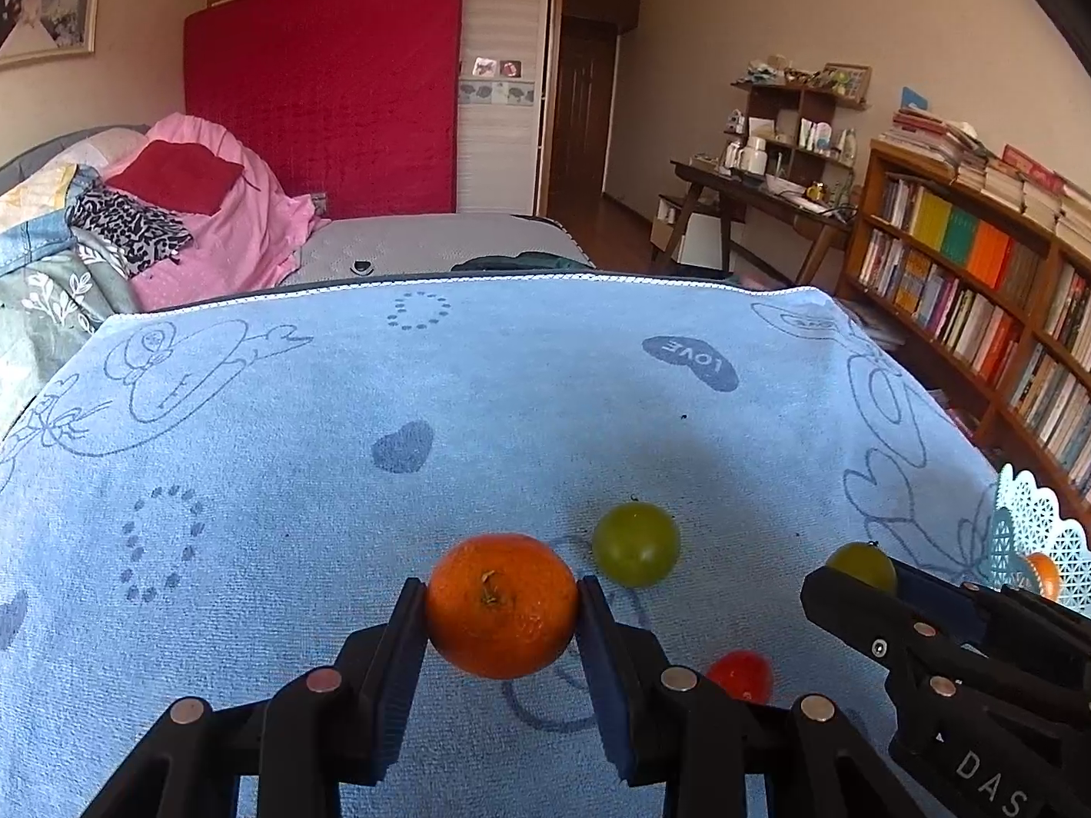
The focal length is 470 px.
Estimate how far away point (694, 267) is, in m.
2.579
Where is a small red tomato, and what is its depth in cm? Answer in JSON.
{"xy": [741, 673], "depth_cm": 13.5}
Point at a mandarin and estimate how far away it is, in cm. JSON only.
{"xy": [501, 603], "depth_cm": 10.5}
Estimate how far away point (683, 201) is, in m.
2.384
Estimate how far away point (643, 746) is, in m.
0.067
